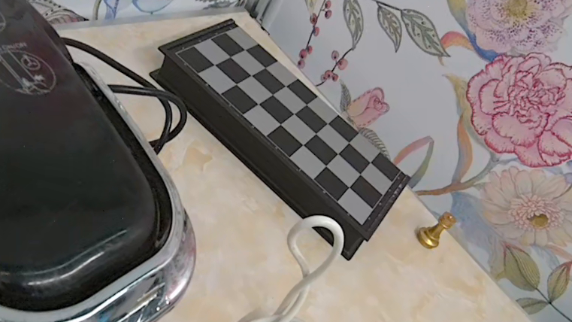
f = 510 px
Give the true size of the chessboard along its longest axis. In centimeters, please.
31.4 cm.
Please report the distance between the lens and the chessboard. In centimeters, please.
59.0 cm.
